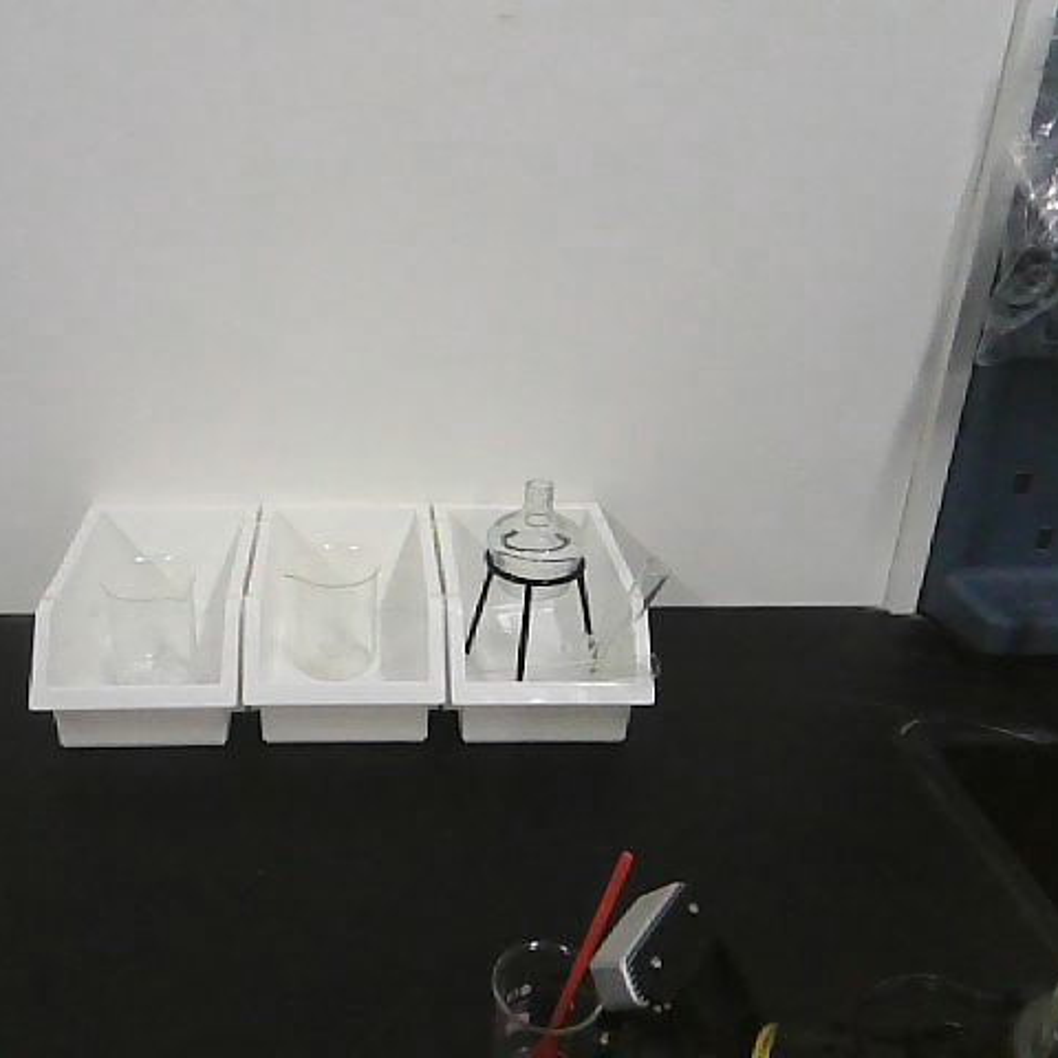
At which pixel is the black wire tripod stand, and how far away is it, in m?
(525, 583), 0.860 m
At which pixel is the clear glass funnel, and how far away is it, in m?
(622, 583), 0.888 m
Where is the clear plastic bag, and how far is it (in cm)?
(1034, 311), 84.6 cm
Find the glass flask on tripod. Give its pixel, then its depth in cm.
(534, 554), 88.5 cm
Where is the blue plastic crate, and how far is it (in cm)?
(1006, 571), 101.2 cm
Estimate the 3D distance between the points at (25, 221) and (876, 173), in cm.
70.7
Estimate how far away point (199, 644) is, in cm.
97.5
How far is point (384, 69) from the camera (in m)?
0.855
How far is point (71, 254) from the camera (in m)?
0.910
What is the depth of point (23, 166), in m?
0.885
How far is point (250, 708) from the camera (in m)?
0.823
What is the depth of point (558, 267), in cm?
92.0
